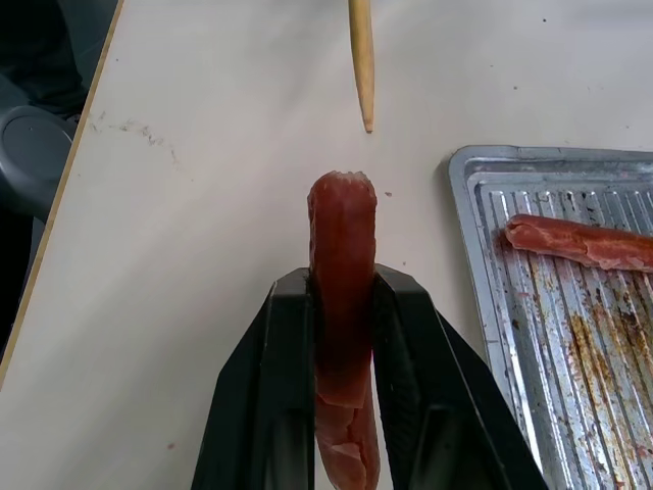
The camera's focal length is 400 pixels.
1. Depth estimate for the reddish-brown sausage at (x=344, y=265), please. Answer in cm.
8.3 cm.
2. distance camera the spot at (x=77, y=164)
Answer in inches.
7.5 in.
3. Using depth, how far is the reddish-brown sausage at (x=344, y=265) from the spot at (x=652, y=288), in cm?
18.9 cm.
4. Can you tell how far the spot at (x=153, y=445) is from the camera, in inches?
5.9 in.
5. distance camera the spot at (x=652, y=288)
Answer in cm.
19.1 cm.
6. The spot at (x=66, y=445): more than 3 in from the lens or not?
Yes.
